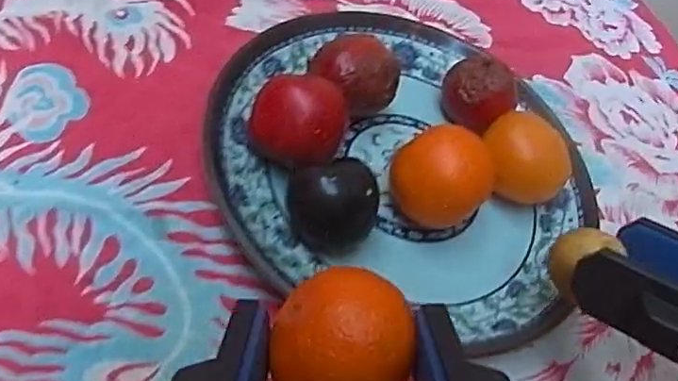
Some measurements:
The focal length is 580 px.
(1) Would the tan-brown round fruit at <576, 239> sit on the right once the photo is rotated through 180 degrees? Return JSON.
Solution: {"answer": "no"}
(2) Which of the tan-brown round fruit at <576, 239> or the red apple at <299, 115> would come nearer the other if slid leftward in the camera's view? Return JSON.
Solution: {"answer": "the tan-brown round fruit"}
